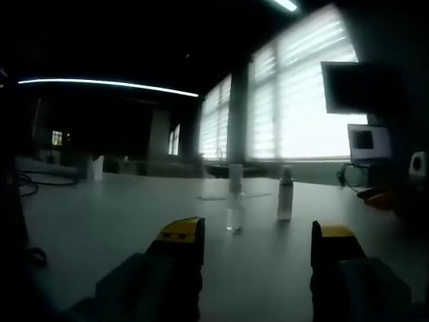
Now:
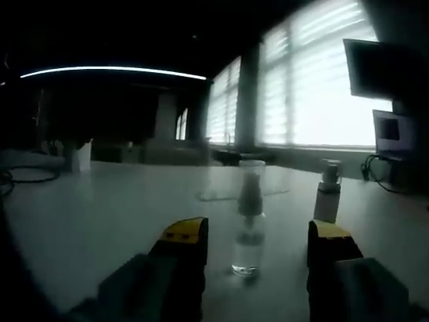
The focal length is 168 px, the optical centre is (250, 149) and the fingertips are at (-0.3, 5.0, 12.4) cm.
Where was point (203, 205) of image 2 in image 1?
[199, 212]
